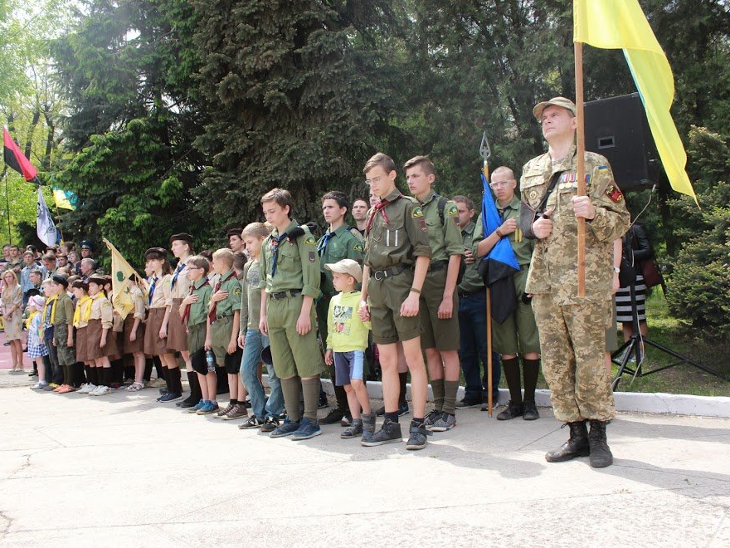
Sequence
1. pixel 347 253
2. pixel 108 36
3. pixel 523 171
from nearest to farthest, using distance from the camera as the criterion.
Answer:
1. pixel 523 171
2. pixel 347 253
3. pixel 108 36

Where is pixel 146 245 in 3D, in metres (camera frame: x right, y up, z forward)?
(-4.18, 0.55, 13.14)

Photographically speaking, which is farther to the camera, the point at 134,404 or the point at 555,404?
the point at 134,404

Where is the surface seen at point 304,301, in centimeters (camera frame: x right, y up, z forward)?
(-55, -25, 614)

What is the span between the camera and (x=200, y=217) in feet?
43.0

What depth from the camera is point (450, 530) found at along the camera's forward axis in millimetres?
3437

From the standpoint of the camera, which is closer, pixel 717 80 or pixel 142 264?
pixel 717 80

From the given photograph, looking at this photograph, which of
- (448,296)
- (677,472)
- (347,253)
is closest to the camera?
(677,472)

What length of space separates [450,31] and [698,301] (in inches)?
278

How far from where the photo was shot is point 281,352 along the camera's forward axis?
6332 millimetres

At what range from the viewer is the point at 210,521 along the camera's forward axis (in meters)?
3.83

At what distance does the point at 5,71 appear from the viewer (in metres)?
25.7

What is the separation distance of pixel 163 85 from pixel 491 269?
9307 millimetres

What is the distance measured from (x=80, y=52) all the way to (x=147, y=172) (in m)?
2.53

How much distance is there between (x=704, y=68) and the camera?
977 cm

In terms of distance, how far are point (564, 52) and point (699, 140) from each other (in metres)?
3.74

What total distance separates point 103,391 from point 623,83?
925cm

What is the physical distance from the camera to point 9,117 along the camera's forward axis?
1471 inches

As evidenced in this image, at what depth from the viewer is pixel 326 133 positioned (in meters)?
11.1

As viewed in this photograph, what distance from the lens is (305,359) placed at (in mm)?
6206

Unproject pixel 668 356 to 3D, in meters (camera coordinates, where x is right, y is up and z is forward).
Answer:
(3.61, -0.98, 8.14)

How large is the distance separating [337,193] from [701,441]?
3984 millimetres

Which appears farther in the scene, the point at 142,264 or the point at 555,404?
the point at 142,264
